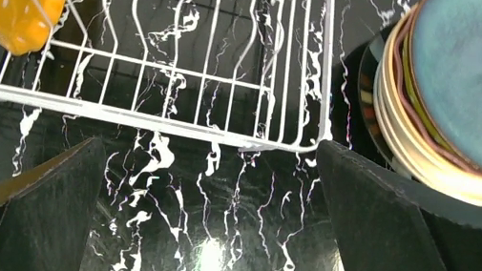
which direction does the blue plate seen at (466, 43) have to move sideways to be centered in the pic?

left

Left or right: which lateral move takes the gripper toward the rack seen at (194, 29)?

left

